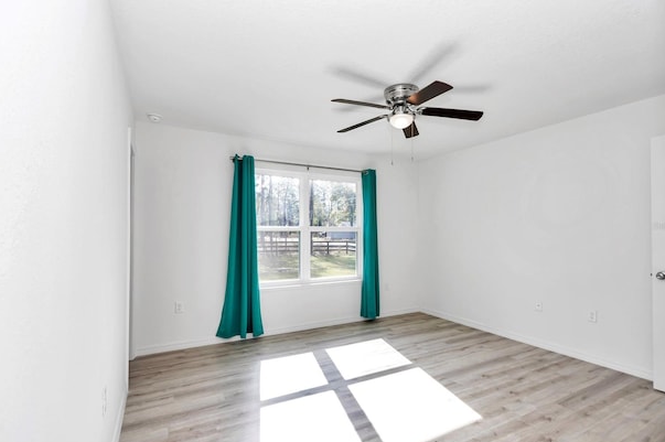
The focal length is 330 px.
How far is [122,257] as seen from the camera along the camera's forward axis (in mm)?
2456

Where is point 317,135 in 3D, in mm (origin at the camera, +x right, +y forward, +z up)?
(-185, 4030, 1053)

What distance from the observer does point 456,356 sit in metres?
3.46

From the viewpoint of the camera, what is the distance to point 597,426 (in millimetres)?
2207

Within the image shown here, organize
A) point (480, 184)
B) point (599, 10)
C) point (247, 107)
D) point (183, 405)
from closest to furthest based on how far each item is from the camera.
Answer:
point (599, 10) < point (183, 405) < point (247, 107) < point (480, 184)

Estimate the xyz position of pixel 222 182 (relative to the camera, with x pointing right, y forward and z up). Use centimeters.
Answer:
(-135, 405, 47)

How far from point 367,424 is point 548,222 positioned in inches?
118

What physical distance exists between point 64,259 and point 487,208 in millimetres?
4478

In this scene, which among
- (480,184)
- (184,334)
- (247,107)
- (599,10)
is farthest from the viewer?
(480,184)

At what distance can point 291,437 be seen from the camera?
215 centimetres

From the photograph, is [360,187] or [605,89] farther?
[360,187]

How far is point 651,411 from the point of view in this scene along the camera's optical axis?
2367 mm

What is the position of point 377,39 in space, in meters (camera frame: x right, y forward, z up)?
(0.28, 2.06, 1.14)

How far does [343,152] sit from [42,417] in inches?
174

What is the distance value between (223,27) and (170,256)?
2.65 m

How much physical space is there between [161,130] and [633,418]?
16.4ft

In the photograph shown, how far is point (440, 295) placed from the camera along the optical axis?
5112 mm

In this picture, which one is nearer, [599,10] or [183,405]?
[599,10]

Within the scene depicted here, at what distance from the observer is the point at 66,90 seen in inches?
40.6

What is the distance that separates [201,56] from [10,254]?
2.06 meters

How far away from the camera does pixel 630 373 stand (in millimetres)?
2977

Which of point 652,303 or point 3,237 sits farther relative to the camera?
point 652,303

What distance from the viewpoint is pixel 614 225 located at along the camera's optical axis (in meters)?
3.15
